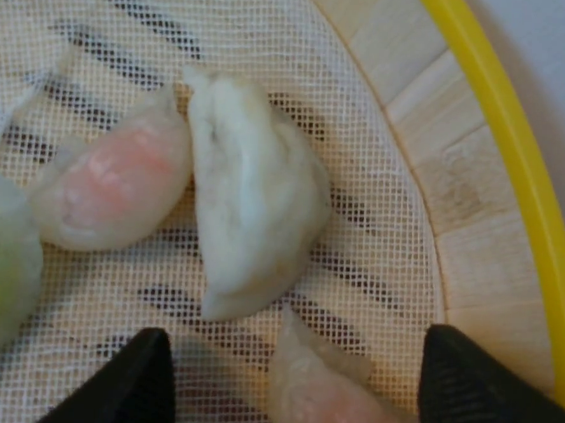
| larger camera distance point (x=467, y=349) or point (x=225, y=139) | point (x=225, y=139) |
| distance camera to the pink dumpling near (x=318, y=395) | 11.6cm |
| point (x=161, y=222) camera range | 12.1cm |
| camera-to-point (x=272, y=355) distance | 13.1cm |
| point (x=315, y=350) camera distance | 12.8cm |
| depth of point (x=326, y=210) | 12.7cm |
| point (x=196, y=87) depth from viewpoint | 12.6cm |
